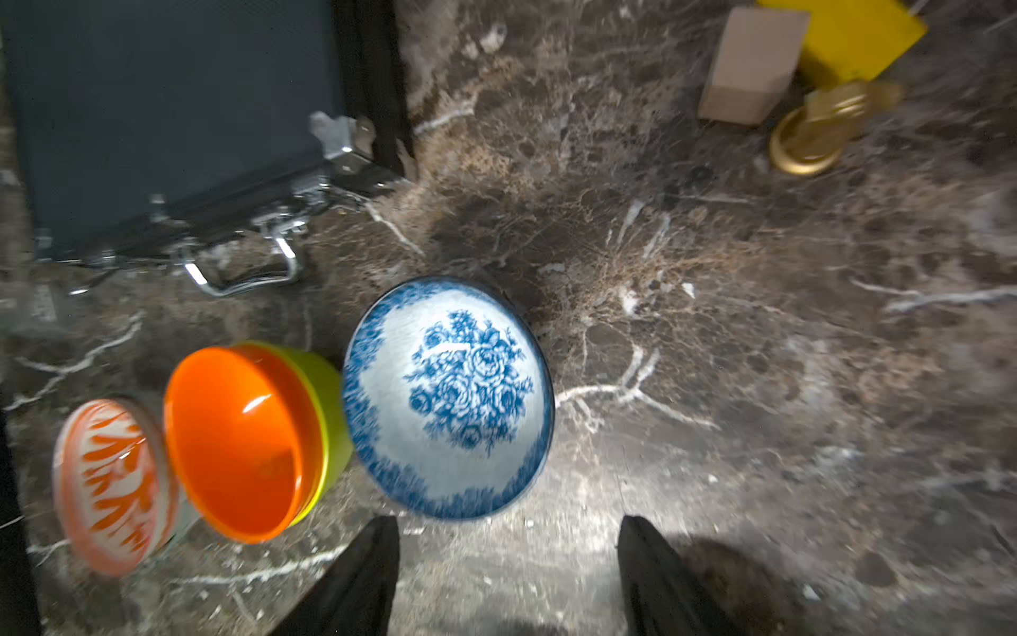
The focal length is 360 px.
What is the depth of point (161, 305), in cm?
32.4
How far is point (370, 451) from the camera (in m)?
0.20
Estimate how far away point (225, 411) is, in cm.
23.4
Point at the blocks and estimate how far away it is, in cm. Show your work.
Location: (751, 65)
Edges: (715, 53), (792, 77)
Apparent size = sqrt((792 - 715)^2 + (77 - 53)^2) = 81 px
True size ≈ 3.2 cm
Depth = focal length * true size / apparent size = 360 * 3.2 / 81 = 14.2 cm
